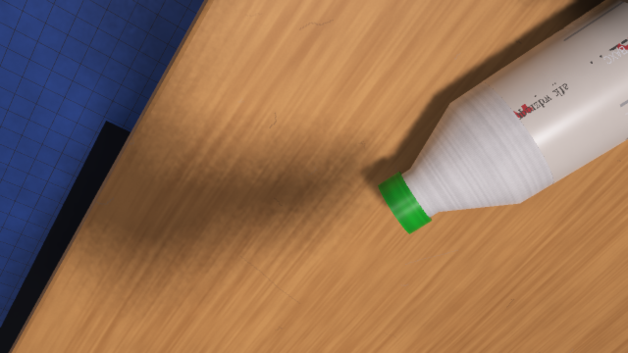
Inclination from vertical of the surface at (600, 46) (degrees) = 29
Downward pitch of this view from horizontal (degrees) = 58
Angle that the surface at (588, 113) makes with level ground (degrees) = 20
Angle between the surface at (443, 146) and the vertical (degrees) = 15
